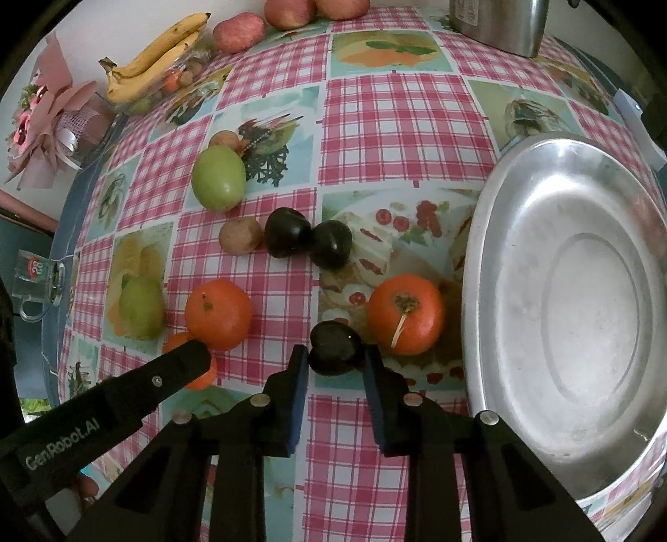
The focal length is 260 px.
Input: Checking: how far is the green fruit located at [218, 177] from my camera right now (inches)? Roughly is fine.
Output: 5 inches.
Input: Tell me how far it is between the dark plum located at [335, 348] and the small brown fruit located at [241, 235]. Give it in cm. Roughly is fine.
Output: 8 centimetres.
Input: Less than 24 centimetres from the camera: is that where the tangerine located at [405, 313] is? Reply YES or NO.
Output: YES.
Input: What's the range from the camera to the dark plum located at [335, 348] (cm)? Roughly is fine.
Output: 11 centimetres.
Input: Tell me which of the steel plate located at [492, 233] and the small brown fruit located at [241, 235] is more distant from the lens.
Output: The small brown fruit.
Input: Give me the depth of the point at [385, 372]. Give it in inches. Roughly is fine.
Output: 4 inches.
